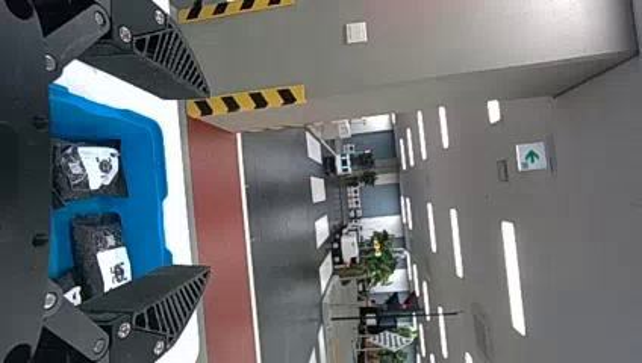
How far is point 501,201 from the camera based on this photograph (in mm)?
3837

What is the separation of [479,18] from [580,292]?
2.198 meters

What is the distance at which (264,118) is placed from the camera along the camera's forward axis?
244.8 cm

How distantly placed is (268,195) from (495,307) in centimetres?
334.3

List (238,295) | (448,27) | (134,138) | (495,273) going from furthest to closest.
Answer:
(495,273) → (238,295) → (448,27) → (134,138)

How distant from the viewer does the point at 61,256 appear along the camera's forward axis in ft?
1.337

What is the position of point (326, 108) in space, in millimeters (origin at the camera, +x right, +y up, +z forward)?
(1, 508, 2325)

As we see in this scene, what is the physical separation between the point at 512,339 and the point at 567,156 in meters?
2.542

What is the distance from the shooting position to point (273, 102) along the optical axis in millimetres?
2095

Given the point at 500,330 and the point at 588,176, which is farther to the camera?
the point at 500,330

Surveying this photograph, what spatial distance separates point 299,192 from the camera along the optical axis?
216.57 inches

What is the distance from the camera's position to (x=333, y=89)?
6.613ft

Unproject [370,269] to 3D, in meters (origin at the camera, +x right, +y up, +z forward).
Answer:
(1.155, -2.366, 8.625)

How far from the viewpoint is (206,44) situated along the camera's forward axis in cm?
213.8

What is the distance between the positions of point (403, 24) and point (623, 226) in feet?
6.060

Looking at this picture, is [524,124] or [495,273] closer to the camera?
[524,124]

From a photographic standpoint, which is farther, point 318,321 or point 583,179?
point 318,321

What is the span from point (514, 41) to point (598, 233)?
1.468 m

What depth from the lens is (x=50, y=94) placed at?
0.340 m

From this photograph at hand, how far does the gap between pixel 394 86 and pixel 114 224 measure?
6.015 ft

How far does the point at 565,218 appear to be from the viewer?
262.1 cm

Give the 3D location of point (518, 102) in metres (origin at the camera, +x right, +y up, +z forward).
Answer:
(1.889, 0.767, 3.206)

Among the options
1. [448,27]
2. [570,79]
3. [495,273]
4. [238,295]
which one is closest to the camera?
[448,27]
